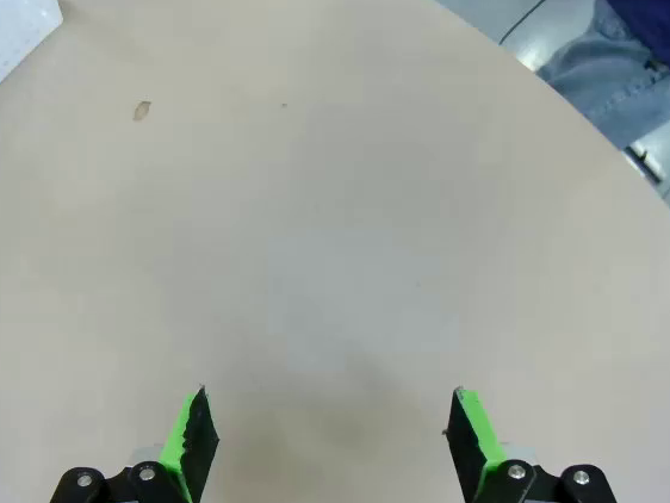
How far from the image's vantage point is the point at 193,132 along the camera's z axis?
26.4 centimetres

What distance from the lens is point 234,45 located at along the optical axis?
28.3 centimetres

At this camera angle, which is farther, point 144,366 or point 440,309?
point 440,309

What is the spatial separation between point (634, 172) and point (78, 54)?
47.1 centimetres

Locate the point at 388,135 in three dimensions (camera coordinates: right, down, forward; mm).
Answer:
(36, -78, 284)

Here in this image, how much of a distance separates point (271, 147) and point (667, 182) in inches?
68.00

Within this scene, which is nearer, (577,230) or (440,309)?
(440,309)

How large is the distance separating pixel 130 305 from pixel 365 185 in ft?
0.532

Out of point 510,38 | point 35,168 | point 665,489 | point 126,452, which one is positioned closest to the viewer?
point 126,452

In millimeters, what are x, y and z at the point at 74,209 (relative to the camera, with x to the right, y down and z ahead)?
(-165, -29, 241)

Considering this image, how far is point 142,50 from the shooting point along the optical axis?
272 mm

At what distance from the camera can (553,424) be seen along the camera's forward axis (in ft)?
0.851

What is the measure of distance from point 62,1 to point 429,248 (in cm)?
36.0

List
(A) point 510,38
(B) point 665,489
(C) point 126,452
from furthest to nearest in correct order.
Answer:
1. (A) point 510,38
2. (B) point 665,489
3. (C) point 126,452

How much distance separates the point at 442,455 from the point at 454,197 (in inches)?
6.61

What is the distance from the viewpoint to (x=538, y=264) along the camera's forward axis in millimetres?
282

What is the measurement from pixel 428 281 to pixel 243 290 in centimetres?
11.3

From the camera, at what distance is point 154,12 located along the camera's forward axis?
28.1 cm

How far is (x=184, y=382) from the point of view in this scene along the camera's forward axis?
9.08 inches

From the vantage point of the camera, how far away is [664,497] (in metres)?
0.261

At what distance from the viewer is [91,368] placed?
8.76 inches

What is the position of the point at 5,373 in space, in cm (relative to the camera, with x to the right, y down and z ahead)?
(-20.9, 7.5, 21.1)

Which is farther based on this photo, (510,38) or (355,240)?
(510,38)
